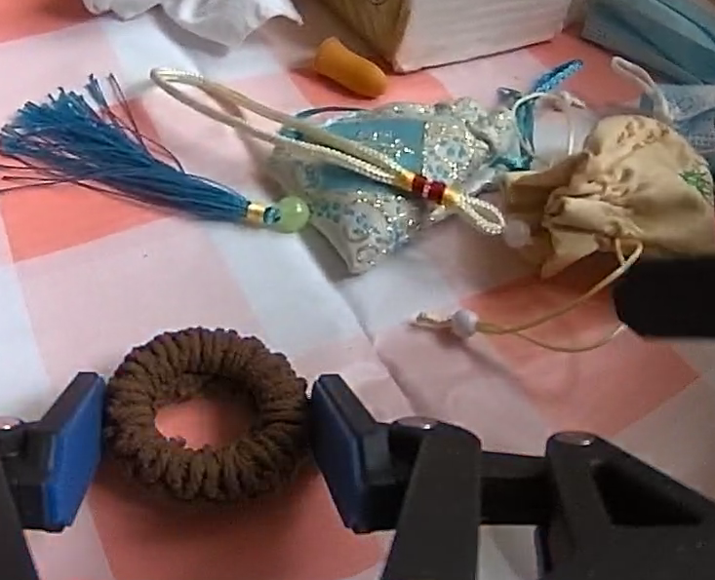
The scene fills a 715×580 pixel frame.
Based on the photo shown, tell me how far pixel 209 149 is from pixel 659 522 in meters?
0.181

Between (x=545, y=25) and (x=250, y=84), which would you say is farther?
(x=545, y=25)

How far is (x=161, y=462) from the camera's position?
0.139m

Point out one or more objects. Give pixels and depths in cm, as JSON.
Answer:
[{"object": "tassel", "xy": [102, 147], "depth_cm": 21.4}, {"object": "brown scrunchie", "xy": [210, 359], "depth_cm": 15.4}, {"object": "orange earplug", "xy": [351, 69], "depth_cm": 25.1}, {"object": "blue embroidered sachet", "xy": [376, 176], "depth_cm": 20.3}]

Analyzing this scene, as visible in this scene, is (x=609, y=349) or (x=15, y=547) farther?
(x=609, y=349)

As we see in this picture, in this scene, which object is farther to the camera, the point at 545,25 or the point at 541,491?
the point at 545,25

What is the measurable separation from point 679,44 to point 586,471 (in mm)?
267

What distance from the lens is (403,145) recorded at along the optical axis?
0.687ft

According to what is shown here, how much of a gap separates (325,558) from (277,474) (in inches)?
0.95

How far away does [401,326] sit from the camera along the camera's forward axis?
196 mm

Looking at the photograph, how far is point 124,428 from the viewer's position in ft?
0.468

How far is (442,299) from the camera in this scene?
0.204 meters

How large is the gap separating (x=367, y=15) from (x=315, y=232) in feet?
0.347

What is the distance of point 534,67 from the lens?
0.293m

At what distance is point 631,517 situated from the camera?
0.089 meters

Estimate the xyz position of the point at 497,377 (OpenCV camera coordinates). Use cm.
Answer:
(3.8, 2.3, 19.0)

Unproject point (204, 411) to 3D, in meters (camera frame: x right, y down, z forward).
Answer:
(-0.034, 0.028, 0.162)

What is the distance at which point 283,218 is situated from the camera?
0.672ft
